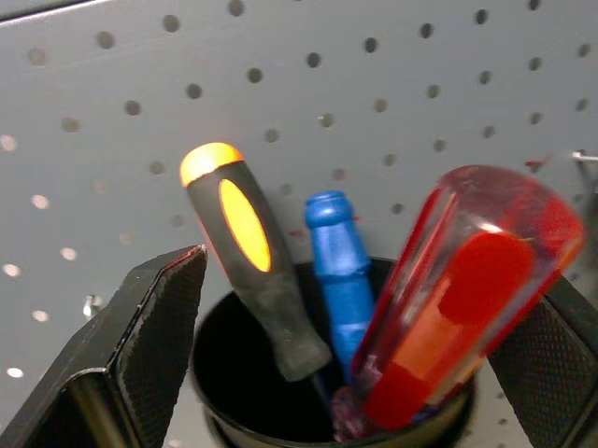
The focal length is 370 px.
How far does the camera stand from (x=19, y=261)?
18.1 cm

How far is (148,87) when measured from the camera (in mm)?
162

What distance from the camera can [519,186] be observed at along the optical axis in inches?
2.84

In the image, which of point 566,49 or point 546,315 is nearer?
point 546,315

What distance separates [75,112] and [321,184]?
118 millimetres

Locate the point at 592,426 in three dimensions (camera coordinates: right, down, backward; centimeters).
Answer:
(4.9, 3.3, -6.0)

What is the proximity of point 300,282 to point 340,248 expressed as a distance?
0.088 feet

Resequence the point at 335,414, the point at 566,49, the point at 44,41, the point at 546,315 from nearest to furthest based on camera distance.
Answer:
1. the point at 546,315
2. the point at 335,414
3. the point at 44,41
4. the point at 566,49

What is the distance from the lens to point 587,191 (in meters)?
0.193

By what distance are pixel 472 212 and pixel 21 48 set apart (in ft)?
0.594

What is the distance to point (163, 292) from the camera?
0.073 meters

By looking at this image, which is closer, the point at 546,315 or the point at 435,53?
the point at 546,315

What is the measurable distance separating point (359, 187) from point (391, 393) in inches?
4.54

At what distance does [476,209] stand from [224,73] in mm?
135

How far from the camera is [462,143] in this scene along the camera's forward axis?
0.632 feet

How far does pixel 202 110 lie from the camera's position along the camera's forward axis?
169 millimetres

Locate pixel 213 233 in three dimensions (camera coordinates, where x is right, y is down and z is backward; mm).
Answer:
(-31, 3, -138)

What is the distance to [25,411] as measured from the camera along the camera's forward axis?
2.13 inches

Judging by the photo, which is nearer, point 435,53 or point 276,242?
point 276,242

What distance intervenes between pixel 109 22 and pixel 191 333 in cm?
13.7

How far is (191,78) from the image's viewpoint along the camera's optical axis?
16.4 cm

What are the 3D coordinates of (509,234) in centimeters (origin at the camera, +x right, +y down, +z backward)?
(3.8, 0.1, -6.4)

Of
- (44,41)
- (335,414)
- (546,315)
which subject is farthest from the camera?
(44,41)
